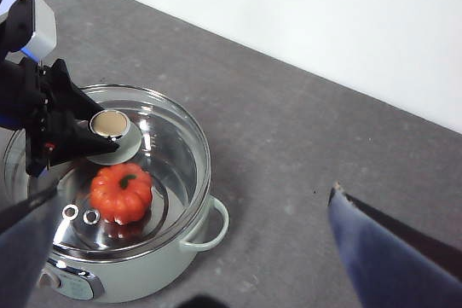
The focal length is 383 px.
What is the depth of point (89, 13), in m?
0.93
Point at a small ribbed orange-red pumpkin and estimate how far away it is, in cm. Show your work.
Position in the image: (121, 191)
Opposite edges: (89, 194), (152, 194)
Span in the image = 152 - 89 = 63 px
True span ≈ 7.9 cm
Depth = focal length · true span / span in the image = 383 · 7.9 / 63 = 48.0 cm
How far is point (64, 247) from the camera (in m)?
0.40
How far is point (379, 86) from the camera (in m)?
0.77
